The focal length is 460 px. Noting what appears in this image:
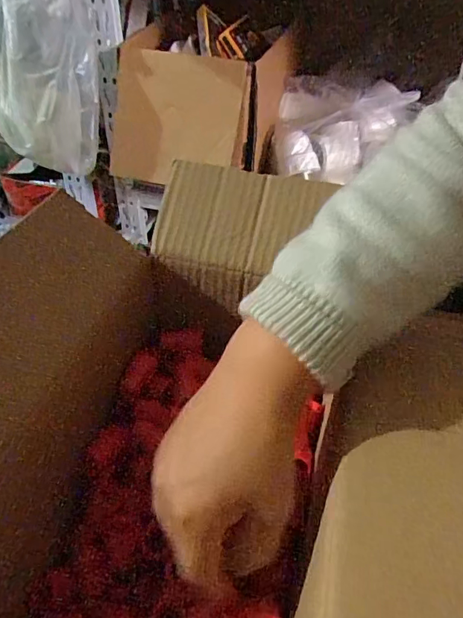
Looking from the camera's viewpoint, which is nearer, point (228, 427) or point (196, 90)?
point (228, 427)

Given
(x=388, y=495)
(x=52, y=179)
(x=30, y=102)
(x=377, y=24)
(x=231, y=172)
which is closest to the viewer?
(x=388, y=495)

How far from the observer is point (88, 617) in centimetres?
32.0

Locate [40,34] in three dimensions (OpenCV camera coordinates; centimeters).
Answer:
(-27.7, -39.9, 64.8)

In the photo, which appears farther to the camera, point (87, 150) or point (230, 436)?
point (87, 150)

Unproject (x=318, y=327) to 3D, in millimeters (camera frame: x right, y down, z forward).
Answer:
(45, 9, 242)

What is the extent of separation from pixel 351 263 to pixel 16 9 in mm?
659

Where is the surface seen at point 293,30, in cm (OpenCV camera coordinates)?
(11.2, -50.7, 83.3)

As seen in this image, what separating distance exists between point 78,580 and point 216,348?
20.3 centimetres

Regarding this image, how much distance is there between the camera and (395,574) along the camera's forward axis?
217 mm

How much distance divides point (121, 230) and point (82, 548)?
744 millimetres

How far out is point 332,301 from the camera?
0.25m

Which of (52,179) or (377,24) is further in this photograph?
(52,179)

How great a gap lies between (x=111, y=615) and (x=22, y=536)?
0.280 ft

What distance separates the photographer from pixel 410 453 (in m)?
0.26

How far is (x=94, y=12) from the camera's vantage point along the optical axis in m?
0.68

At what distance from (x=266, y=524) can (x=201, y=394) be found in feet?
0.25

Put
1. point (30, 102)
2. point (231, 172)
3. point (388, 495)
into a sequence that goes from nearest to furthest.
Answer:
point (388, 495) → point (231, 172) → point (30, 102)

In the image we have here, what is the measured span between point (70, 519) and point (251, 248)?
0.25m

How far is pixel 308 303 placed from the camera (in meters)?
0.25

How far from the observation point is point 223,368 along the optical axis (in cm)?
26.7

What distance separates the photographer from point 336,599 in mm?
211

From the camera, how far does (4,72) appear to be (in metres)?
0.66
